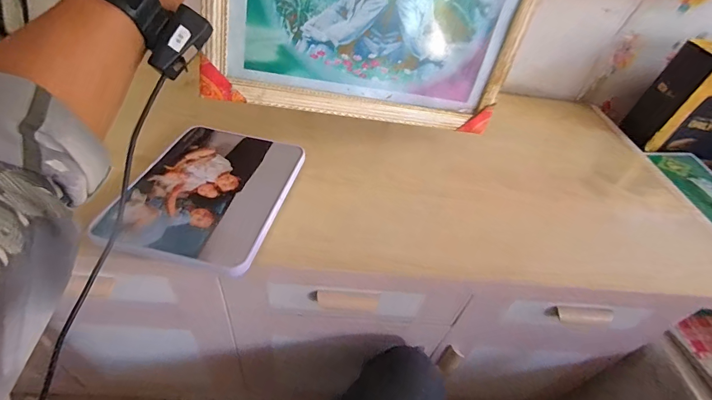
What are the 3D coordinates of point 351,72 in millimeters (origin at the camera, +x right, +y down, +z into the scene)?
(-7, -190, 529)

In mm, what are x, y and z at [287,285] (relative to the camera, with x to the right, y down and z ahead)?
(-103, 129, 534)

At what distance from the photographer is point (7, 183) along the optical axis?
24.4cm

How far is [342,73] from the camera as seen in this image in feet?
1.722

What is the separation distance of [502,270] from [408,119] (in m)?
0.280

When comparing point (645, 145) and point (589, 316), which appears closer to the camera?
point (589, 316)

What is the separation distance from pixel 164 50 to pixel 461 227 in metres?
0.426

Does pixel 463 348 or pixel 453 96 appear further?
pixel 463 348

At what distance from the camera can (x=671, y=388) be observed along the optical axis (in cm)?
64.2

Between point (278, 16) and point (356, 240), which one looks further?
point (356, 240)

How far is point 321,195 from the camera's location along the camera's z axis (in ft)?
1.808

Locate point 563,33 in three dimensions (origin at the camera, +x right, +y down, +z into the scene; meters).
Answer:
(0.461, -0.371, 0.785)

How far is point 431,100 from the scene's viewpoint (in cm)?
59.1

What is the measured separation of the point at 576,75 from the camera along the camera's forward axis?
853mm

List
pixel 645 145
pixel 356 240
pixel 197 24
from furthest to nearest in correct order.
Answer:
pixel 645 145, pixel 356 240, pixel 197 24

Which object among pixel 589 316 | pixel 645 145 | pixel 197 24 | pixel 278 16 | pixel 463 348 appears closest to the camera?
pixel 197 24

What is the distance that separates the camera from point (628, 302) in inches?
21.16

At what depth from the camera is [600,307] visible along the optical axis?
562 millimetres

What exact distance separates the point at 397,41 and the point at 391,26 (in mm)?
24

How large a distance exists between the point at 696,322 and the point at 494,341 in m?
0.409

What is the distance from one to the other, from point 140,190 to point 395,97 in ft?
1.298

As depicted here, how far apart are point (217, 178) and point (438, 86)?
0.377m

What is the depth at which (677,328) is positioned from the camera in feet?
2.273
